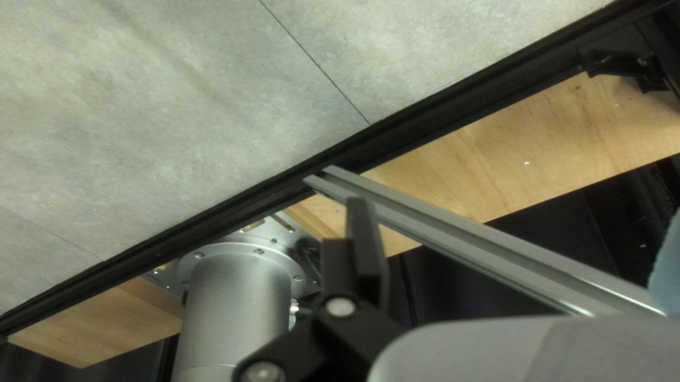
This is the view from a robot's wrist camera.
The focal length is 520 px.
- Is the silver rail near (463, 239) in front of the point at (166, 266), as seen from the camera?
= Yes.
- Is the point at (155, 188) in front of the point at (674, 39), as seen from the camera?
= No.
- Is the point at (227, 290) in front of the point at (585, 299), as seen from the camera?
= No.
- Is the point at (429, 270) in front of the point at (180, 240), as seen from the camera?
= No.
- The point at (227, 290) and the silver rail near (463, 239): distance, in m? Just the number.
= 0.237
